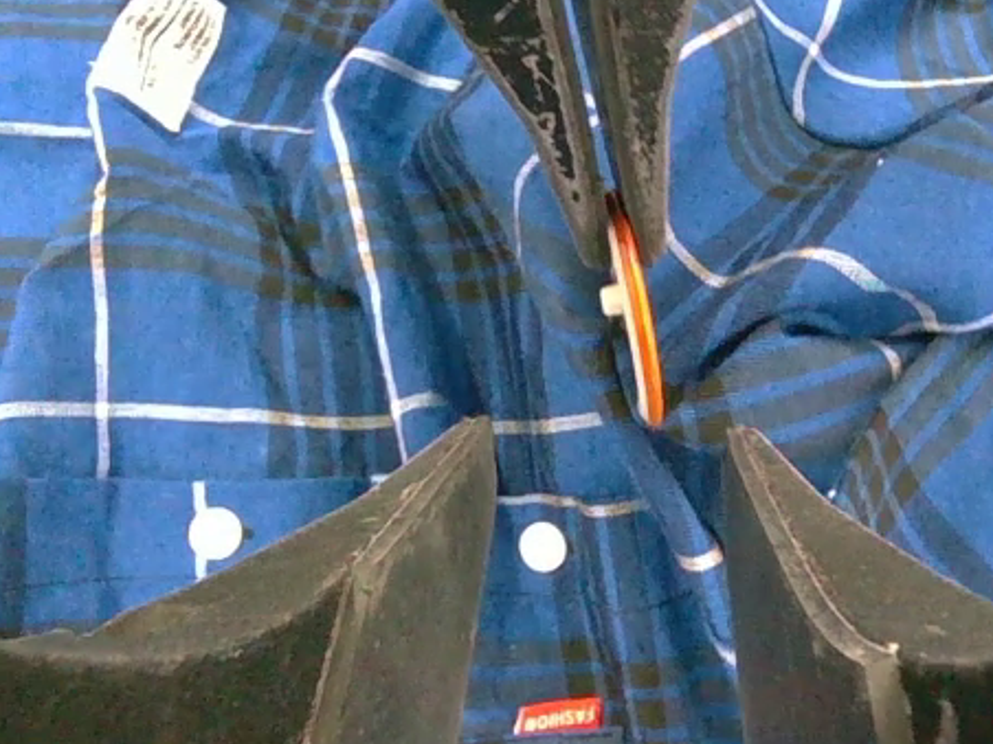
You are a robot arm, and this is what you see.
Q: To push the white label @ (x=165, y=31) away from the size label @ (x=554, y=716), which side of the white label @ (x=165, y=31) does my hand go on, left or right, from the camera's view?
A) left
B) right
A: B
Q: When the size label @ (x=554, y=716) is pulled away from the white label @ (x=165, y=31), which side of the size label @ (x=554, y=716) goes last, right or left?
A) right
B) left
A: B
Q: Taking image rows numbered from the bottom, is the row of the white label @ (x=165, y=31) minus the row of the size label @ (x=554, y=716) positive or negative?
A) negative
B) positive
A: B
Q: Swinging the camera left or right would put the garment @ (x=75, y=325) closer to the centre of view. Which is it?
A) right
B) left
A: B
